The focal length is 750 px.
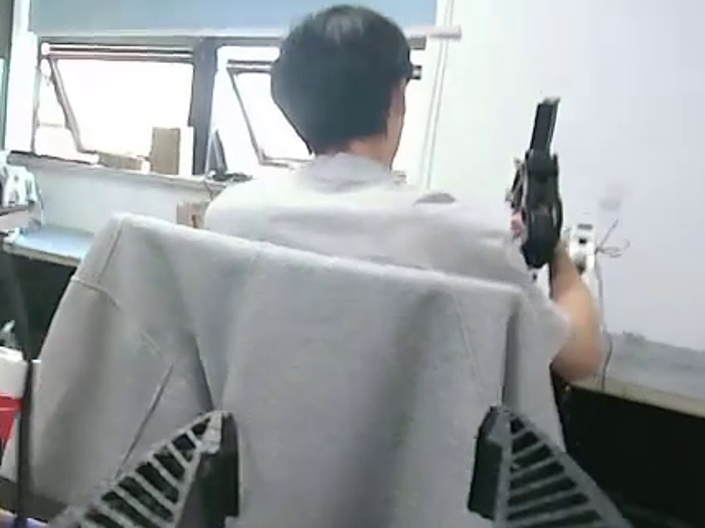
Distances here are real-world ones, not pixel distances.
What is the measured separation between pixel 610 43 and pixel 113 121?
2.06 m

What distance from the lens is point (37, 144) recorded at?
347.2 centimetres

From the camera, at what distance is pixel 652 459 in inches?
66.73

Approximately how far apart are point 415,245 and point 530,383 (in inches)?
7.80

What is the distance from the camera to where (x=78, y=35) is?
3281mm

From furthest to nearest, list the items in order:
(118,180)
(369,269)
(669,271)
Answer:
(118,180) → (669,271) → (369,269)

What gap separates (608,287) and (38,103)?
8.647 feet

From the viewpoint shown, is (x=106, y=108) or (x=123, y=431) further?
(x=106, y=108)

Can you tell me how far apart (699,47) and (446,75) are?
0.73 m

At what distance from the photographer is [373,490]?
2.402 ft

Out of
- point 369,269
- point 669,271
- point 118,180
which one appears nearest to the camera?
point 369,269

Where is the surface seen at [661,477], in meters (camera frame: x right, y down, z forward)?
(0.676, 0.472, 1.690)

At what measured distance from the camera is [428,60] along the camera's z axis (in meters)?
2.54

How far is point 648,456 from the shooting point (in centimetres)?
169.9

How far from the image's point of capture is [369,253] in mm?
845

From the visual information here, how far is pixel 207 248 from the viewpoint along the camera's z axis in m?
0.81

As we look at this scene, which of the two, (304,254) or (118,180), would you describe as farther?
(118,180)

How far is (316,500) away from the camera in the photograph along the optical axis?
2.421 ft

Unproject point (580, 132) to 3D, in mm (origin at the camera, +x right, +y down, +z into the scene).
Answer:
(676, -389, 2319)

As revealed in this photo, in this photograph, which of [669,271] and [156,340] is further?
[669,271]

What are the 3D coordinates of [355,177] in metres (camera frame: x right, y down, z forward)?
(0.004, -0.112, 0.979)

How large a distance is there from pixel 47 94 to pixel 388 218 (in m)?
3.03

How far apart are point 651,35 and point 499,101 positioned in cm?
45.2
